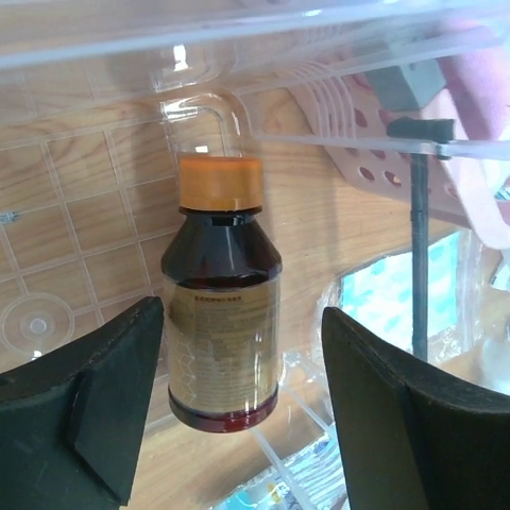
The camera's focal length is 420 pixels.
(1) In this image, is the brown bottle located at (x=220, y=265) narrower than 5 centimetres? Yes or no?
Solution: Yes.
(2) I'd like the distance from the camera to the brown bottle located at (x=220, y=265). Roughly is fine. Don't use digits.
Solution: Thirteen centimetres.
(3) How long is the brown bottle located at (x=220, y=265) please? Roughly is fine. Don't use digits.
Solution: Nine centimetres.
